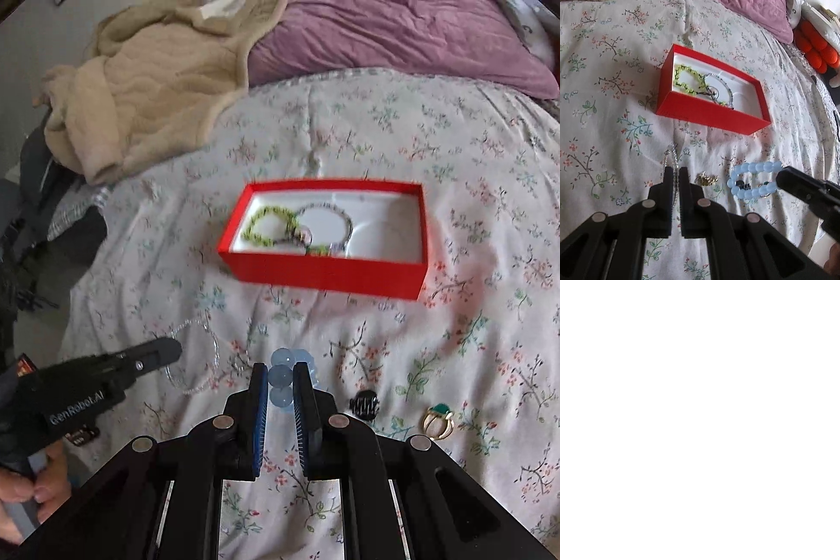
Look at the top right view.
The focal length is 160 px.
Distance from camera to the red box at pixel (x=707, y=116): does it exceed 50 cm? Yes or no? No.
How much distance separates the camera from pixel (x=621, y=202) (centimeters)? 15.3 cm.
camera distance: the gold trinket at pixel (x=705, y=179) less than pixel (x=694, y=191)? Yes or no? No.
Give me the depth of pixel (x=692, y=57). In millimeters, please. 223 mm.
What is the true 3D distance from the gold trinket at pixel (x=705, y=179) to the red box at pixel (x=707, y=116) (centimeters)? 8.8 cm.
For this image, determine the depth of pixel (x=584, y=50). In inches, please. 7.1 in.
